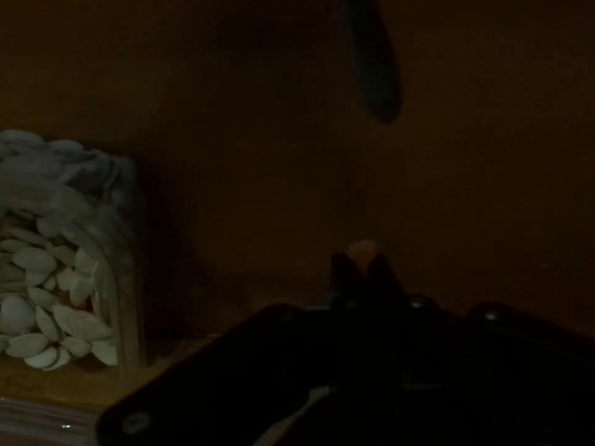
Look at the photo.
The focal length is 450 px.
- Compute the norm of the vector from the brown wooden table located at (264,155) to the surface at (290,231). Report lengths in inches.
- about 1.5 inches
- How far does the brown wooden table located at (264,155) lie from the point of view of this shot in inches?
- about 7.3 inches
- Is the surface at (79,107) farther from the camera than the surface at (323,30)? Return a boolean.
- true
